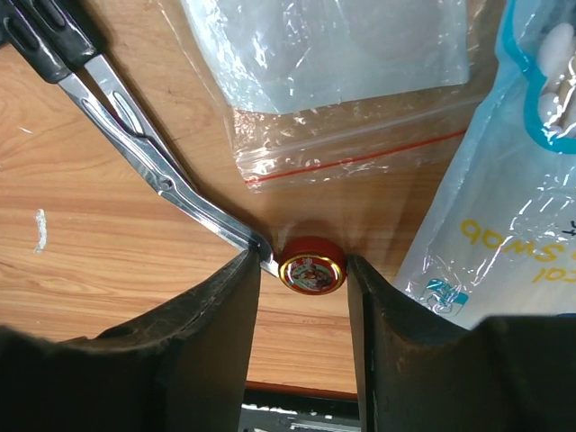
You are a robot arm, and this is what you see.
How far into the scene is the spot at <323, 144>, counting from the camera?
Roughly 12 centimetres.
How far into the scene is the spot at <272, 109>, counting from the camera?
Roughly 11 centimetres.
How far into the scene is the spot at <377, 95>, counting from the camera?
Roughly 10 centimetres.
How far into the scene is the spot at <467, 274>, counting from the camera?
Roughly 12 centimetres.
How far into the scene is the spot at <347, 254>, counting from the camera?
Roughly 15 centimetres.
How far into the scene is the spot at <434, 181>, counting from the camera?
Roughly 12 centimetres.
